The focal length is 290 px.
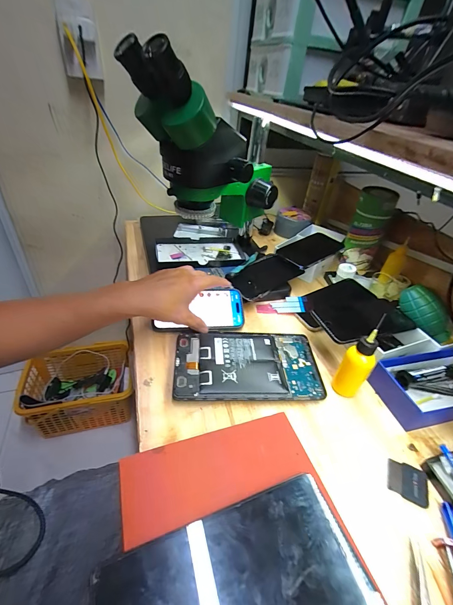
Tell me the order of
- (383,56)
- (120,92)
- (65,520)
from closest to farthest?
(65,520) < (383,56) < (120,92)

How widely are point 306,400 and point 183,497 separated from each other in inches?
7.37

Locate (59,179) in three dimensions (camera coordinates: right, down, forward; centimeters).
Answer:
(-44.0, -32.4, 75.9)

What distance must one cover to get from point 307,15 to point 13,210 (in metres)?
0.783

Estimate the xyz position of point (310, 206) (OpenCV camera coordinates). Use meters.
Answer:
(0.233, -0.265, 0.799)

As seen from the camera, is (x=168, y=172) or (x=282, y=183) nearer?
(x=168, y=172)

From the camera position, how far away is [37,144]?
0.710m

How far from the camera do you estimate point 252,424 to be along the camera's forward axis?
34.5 cm

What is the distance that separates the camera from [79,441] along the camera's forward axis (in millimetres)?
1001

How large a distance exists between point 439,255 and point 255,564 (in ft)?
1.865

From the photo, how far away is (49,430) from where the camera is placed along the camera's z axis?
947mm

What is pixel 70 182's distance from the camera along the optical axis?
2.517 feet

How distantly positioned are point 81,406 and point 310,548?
0.852m

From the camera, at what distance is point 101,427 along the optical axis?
1.027 m

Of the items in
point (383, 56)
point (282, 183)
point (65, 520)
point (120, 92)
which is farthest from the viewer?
point (282, 183)

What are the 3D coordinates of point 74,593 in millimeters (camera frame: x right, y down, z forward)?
(-167, 320, 318)

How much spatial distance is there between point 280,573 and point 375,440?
7.25 inches

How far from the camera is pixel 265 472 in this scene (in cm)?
30.2

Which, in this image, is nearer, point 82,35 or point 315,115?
point 315,115

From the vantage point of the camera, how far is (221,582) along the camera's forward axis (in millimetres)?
229

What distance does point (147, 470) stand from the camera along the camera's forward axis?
0.291m

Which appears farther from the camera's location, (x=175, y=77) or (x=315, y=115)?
(x=315, y=115)

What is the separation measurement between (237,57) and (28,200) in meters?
0.637
